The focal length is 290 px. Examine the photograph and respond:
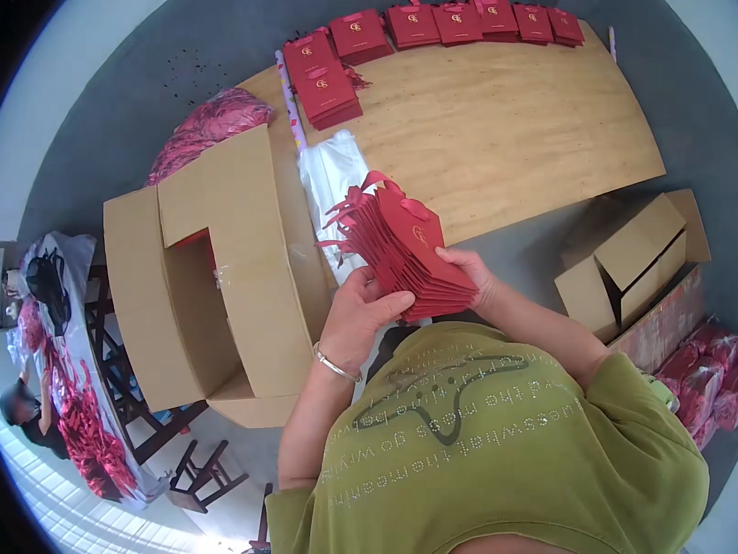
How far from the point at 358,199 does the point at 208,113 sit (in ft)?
2.348

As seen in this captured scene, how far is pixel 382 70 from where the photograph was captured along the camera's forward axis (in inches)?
28.22

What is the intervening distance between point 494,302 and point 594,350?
161mm

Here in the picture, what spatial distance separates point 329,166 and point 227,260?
379mm

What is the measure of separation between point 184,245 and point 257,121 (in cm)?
40.1

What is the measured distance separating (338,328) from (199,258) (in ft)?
1.802

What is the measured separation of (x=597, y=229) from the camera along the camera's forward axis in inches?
42.31

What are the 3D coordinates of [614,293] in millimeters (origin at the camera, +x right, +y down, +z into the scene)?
(857, 56, 721)

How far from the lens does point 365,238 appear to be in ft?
1.093

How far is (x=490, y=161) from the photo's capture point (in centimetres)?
71.0

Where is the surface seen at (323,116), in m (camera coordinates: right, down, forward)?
(-0.137, -0.440, 0.690)

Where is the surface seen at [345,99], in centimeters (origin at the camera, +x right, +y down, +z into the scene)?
(-8.0, -49.0, 67.4)

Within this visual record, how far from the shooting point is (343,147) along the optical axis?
72.4cm

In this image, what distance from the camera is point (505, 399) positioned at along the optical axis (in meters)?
0.194

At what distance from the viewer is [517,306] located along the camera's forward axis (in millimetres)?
351

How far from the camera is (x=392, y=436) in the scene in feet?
0.694

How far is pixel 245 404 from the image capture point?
0.587 metres

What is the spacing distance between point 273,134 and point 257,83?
30.5cm
